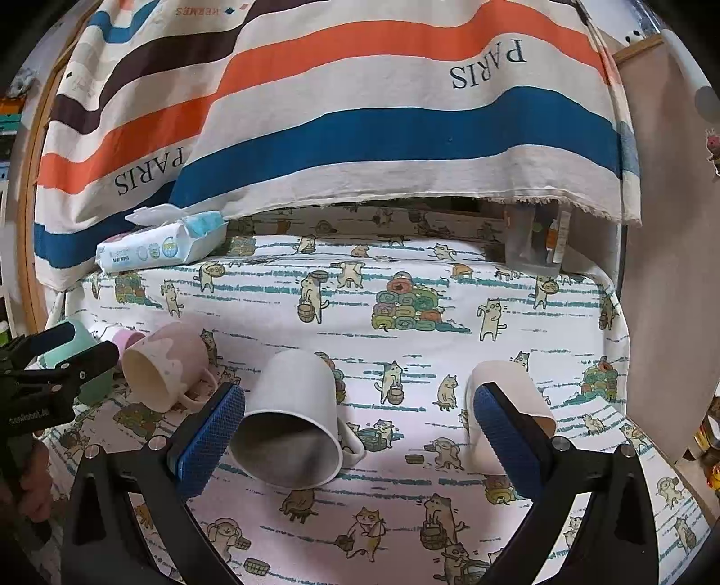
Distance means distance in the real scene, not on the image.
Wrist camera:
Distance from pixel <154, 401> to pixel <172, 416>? 3.2 centimetres
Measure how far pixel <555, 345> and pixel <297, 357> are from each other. 30.4 centimetres
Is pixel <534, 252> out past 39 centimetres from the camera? No
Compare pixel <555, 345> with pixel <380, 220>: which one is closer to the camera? Pixel <555, 345>
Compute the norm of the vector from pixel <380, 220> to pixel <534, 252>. 23.7 centimetres
